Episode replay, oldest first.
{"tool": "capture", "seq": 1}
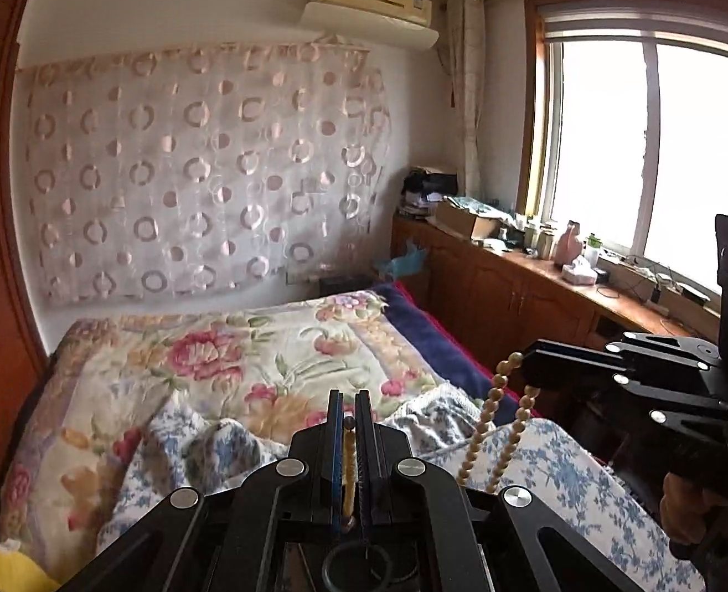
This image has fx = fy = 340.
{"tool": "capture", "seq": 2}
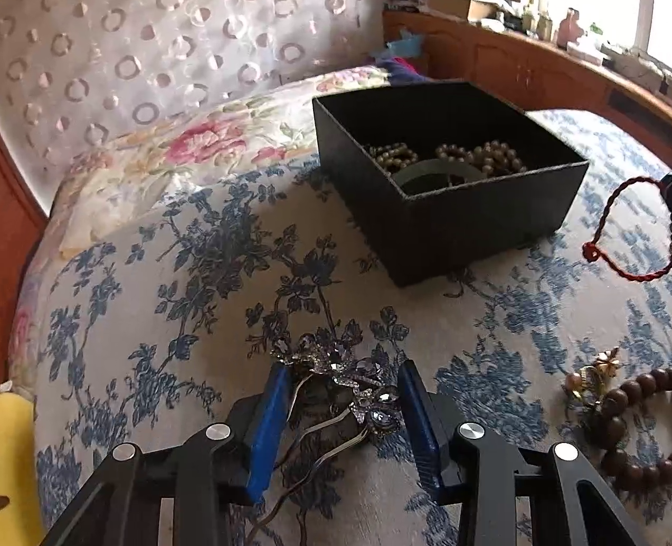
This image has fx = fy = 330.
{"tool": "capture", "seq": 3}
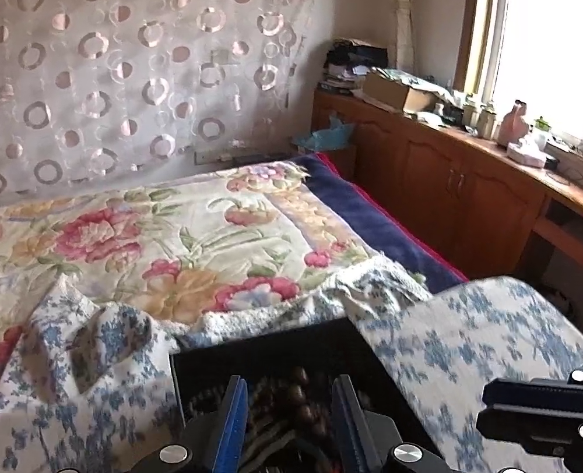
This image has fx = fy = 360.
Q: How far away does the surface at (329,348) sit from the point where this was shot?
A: approximately 0.25 m
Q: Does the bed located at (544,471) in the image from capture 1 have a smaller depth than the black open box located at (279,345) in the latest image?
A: no
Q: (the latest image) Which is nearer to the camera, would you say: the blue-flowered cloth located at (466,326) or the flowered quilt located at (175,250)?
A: the blue-flowered cloth
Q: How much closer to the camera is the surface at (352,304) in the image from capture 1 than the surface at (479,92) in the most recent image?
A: 0.24 m
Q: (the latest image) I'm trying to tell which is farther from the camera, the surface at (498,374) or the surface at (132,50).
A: the surface at (132,50)
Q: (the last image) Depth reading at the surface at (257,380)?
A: approximately 0.24 m
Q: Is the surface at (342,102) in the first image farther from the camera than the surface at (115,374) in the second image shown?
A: yes
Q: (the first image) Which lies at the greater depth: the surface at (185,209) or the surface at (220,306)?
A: the surface at (220,306)
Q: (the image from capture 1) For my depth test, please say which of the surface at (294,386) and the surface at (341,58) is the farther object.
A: the surface at (341,58)
